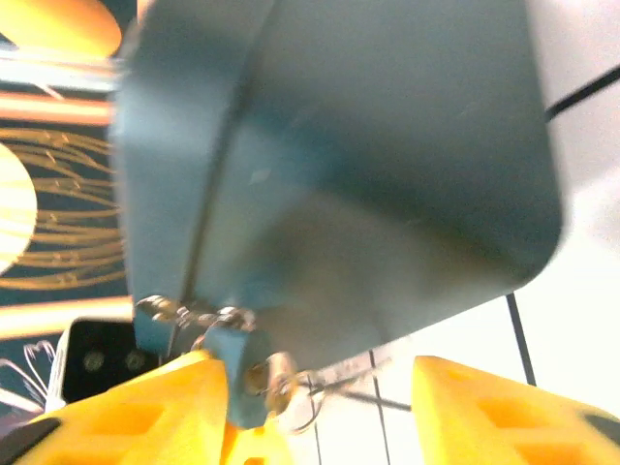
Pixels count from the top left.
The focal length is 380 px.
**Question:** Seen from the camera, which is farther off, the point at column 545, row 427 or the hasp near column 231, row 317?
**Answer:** the hasp near column 231, row 317

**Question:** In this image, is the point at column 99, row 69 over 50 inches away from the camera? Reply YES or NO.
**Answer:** NO

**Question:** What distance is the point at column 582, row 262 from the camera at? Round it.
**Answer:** roughly 4 inches

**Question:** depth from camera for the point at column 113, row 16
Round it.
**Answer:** roughly 23 inches

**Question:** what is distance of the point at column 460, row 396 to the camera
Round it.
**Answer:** roughly 3 inches

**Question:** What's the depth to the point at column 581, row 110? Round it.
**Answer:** roughly 4 inches

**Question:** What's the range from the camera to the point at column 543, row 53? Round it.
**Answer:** roughly 5 inches

